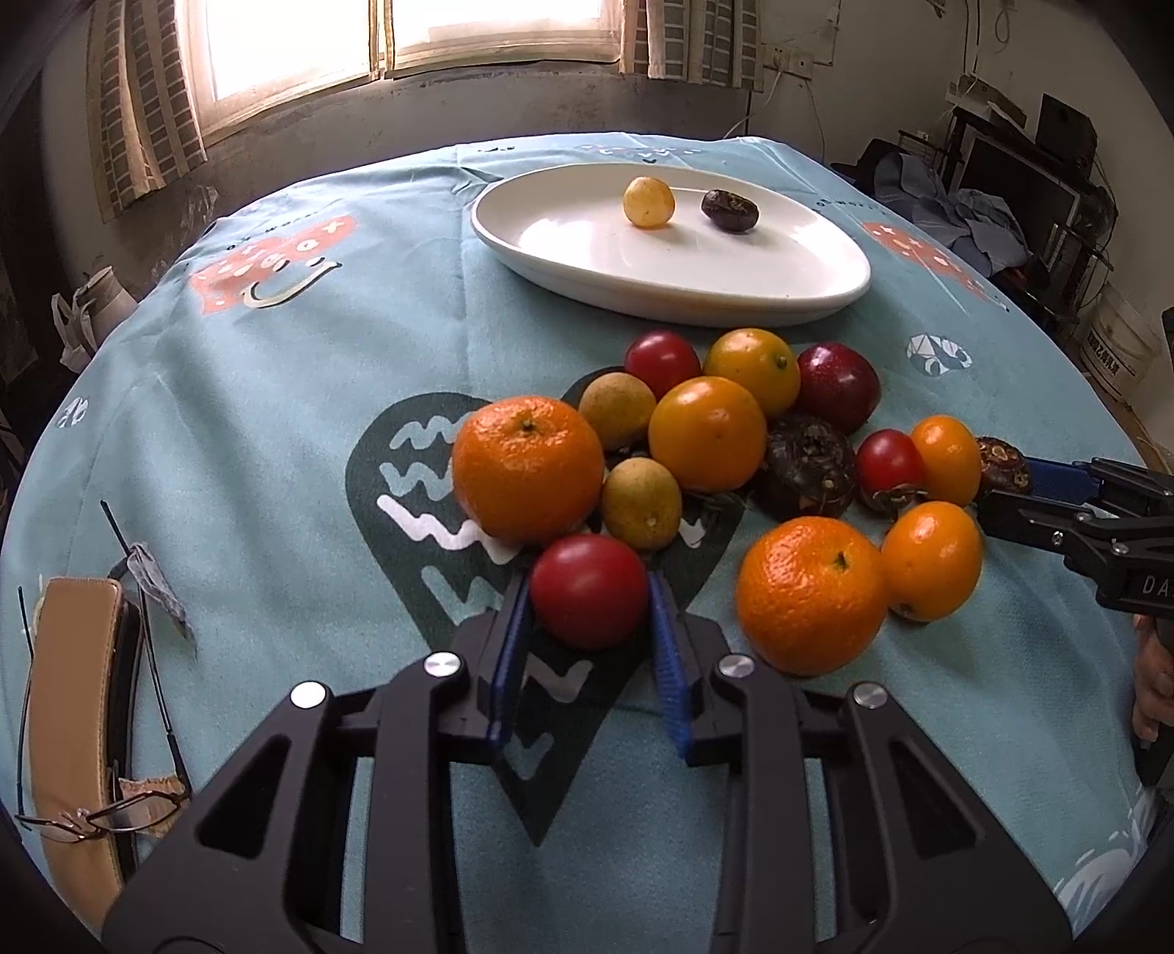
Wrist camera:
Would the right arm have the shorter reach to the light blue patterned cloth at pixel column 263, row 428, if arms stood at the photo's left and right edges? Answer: No.
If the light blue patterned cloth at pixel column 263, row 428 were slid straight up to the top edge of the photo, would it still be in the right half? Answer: No.
